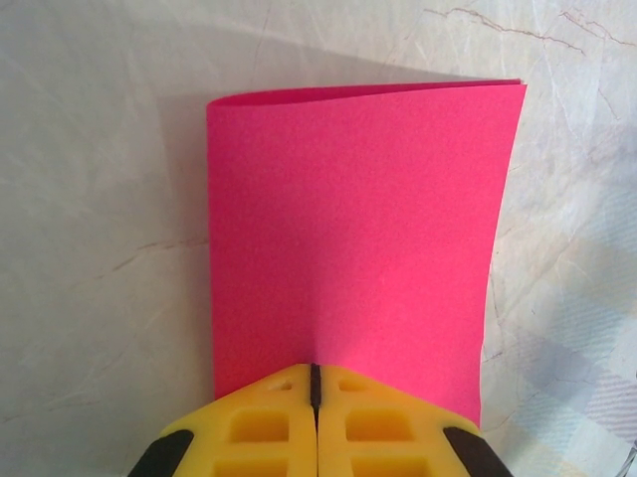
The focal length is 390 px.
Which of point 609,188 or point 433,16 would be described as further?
point 609,188

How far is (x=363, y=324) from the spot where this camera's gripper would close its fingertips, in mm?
19

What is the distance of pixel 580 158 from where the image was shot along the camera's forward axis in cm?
14.1

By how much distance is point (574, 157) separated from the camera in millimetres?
138

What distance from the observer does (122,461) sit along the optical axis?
7.2cm

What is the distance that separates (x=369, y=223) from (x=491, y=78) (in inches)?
1.94

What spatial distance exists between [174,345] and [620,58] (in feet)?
0.545

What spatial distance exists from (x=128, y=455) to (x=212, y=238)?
4.4cm

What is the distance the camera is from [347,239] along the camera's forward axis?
0.087 m

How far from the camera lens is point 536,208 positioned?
0.134 meters

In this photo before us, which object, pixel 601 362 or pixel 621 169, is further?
pixel 601 362

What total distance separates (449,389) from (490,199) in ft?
0.224

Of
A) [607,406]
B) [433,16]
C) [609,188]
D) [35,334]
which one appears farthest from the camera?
[607,406]

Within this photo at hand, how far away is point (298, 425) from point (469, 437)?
0.027 metres

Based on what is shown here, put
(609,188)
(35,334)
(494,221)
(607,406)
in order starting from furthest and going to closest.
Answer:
(607,406) > (609,188) > (494,221) > (35,334)

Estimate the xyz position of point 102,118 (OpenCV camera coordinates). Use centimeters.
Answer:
(-2.9, -1.6, 5.3)

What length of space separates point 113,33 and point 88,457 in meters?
0.069

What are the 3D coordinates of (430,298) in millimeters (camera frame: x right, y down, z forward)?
(34, 17, 112)

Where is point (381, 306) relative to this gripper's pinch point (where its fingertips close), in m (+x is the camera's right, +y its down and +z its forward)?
(0.017, -0.018, 0.008)

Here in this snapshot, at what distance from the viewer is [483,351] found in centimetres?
14.6

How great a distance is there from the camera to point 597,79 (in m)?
0.129

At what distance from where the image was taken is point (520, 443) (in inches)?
8.44

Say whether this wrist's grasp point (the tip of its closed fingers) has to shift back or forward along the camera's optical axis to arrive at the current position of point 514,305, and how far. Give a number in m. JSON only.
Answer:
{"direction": "forward", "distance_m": 0.056}

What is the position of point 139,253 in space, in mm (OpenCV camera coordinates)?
(-27, 2, 61)

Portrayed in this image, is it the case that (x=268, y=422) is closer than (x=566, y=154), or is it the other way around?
(x=268, y=422)

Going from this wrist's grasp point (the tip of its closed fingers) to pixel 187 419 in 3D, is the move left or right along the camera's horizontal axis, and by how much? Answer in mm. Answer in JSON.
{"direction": "left", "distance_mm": 22}

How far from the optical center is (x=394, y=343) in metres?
0.109
